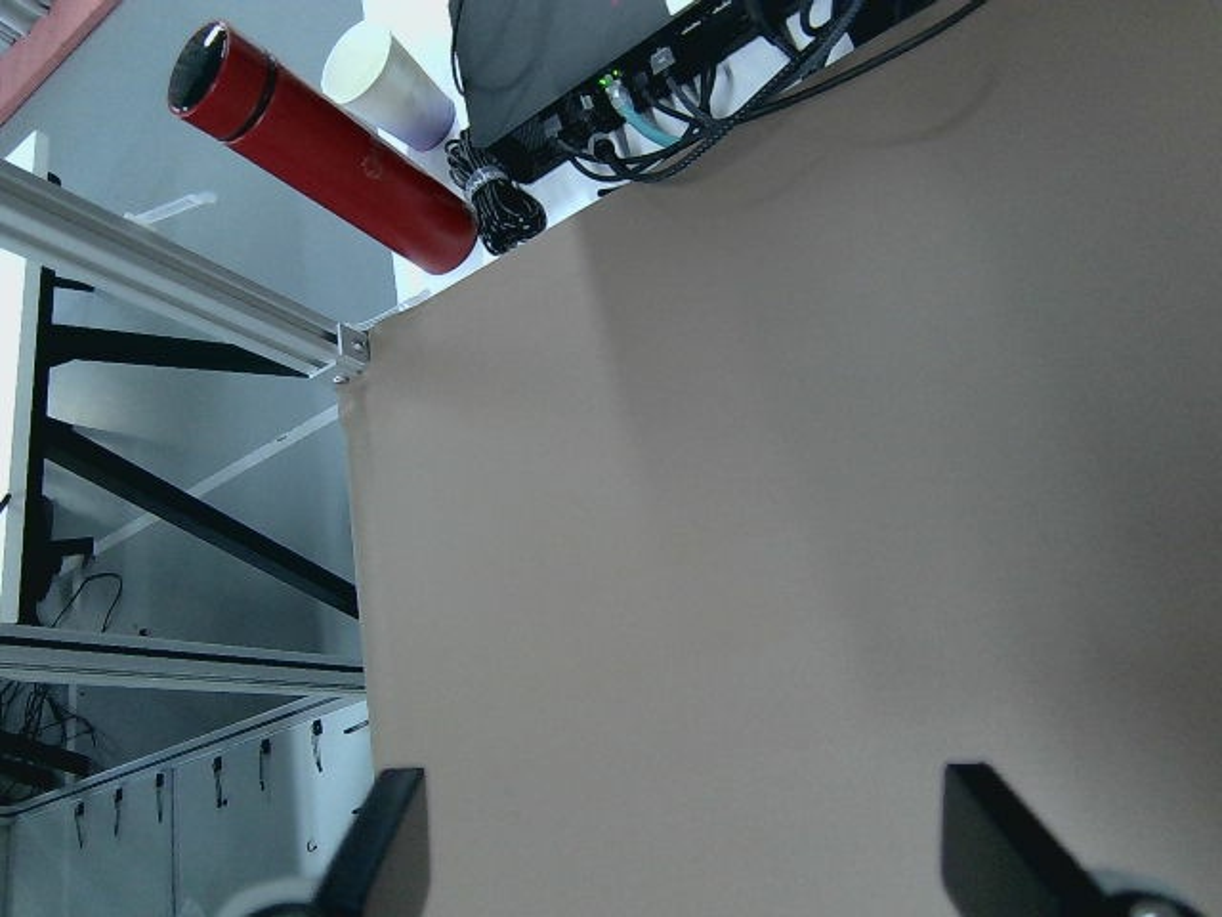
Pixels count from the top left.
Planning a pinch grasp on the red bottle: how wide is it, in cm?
6.0 centimetres

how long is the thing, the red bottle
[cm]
22.8 centimetres

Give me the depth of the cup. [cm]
68.5 centimetres

